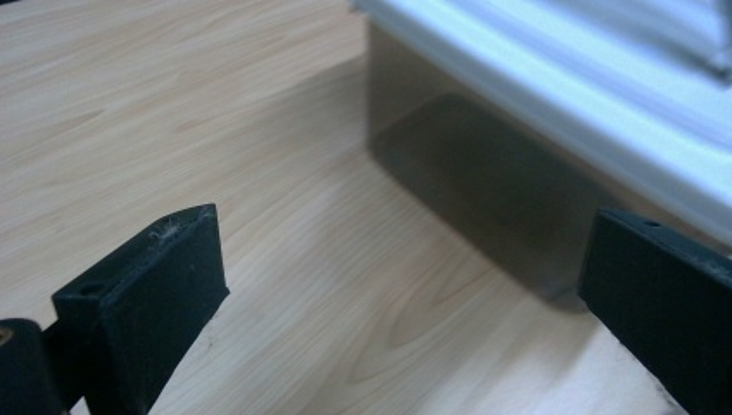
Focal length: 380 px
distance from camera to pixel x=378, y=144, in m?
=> 0.302
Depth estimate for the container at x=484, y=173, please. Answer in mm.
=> 294
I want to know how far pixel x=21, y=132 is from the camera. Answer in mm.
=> 274
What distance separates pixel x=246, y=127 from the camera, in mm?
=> 299
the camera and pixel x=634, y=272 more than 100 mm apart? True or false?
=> False.
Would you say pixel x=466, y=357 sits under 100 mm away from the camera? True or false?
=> False.
